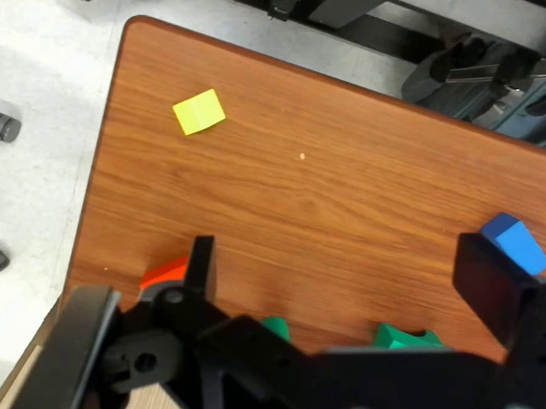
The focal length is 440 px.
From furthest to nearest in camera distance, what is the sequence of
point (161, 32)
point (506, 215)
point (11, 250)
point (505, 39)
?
1. point (11, 250)
2. point (506, 215)
3. point (505, 39)
4. point (161, 32)

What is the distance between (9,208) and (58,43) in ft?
1.514

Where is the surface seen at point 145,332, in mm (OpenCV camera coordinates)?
(-31, 32, 109)

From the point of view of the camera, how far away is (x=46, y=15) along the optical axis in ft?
3.485

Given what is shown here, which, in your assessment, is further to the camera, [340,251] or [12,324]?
[12,324]

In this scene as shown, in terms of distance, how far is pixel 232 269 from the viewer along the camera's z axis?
45.8 centimetres

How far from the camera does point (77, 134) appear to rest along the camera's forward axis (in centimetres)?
114.9

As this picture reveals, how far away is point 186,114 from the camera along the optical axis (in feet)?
1.329

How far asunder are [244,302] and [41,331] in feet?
0.738

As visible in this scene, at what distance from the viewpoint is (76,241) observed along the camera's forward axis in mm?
440

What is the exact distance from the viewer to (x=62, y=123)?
3.734 ft

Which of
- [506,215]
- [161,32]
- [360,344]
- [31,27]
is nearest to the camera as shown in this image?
[161,32]

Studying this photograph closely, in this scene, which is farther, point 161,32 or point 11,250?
point 11,250

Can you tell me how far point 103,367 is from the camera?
0.095m

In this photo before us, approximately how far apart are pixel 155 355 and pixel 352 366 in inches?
2.03

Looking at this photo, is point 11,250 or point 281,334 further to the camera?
point 11,250

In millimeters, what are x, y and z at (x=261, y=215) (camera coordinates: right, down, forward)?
(-12, 11, 445)

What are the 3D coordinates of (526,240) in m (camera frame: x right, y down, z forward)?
(0.247, 0.036, 0.438)

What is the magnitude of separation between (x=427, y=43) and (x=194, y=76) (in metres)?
0.863

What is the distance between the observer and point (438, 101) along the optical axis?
2.825ft

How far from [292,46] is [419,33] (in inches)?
12.13

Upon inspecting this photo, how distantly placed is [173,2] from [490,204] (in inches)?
36.08

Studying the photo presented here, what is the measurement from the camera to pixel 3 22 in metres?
1.058
